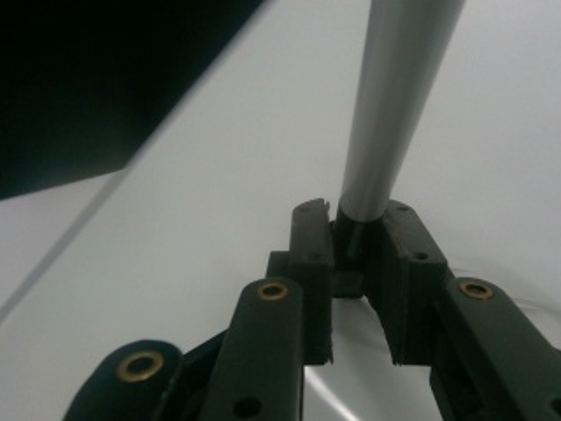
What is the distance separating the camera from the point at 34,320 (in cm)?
19.6

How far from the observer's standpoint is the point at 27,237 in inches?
12.53

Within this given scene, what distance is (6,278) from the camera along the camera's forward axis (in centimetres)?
28.5

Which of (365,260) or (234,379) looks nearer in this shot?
(234,379)

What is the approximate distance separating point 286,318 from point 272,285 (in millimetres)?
11

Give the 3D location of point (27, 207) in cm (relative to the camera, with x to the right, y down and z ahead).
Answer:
(-21.6, -0.2, 34.7)

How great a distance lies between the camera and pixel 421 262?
2.84 inches

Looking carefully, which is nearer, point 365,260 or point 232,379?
point 232,379

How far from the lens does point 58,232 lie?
325 mm

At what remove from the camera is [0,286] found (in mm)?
279

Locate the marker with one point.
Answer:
[393,97]

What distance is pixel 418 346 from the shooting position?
0.247 ft

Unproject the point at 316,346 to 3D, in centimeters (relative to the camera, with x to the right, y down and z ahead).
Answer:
(0.7, 2.8, 7.7)

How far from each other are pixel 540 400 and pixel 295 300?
0.039m

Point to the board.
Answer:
(558, 132)

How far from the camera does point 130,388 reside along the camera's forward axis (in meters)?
0.054
